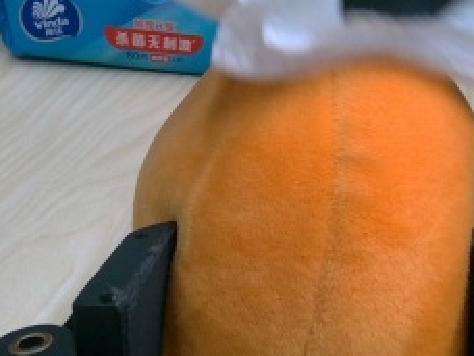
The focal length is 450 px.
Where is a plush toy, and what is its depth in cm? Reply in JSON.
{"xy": [314, 175], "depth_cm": 7.2}
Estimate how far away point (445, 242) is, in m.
0.07
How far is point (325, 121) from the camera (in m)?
0.07
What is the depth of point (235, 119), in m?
0.08
